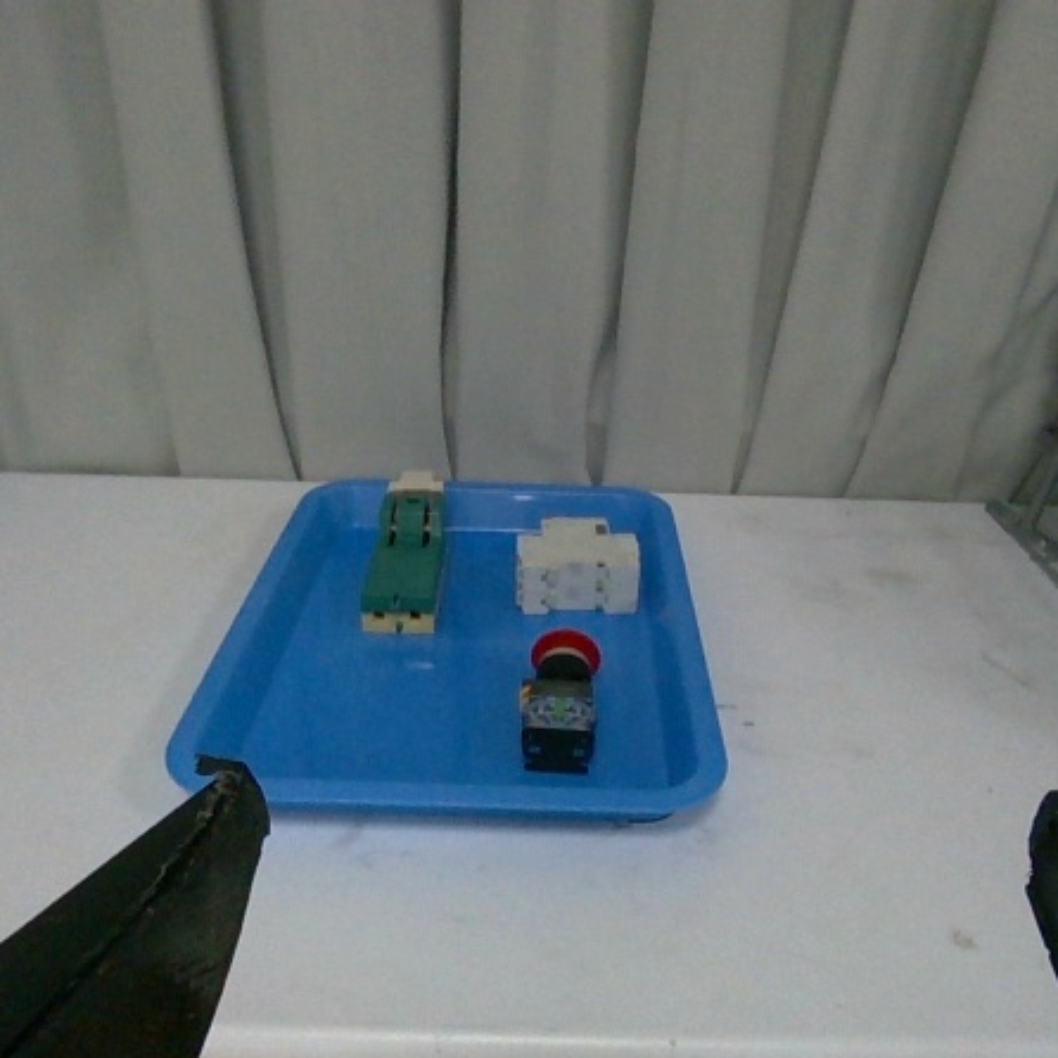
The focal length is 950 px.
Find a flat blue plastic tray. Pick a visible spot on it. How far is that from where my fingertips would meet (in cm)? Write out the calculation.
Where the fingertips would meet: at (628, 783), depth ≈ 10.2 cm
Flat blue plastic tray: at (297, 686), depth ≈ 53.3 cm
Forward = object depth - fingertip depth = 53.3 - 10.2 = 43.1 cm
Right of the fingertips ≈ -14.8 cm
Down from the fingertips ≈ 3.7 cm
Straight-line distance = sqrt(forward^2 + right^2 + down^2) = sqrt(43.1^2 + (-14.8)^2 + 3.7^2) = 45.7 cm
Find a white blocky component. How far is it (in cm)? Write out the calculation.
Pixel: (575, 565)
Opposite edges: (518, 565), (639, 565)
Span in pixels = 639 - 518 = 121 px
Physical span ≈ 7.5 cm
Distance = focal length * physical span / span in pixels = 950 * 7.5 / 121 = 58.9 cm
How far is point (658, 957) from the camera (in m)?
0.39
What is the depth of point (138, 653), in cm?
56.2
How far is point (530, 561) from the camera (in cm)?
58.6
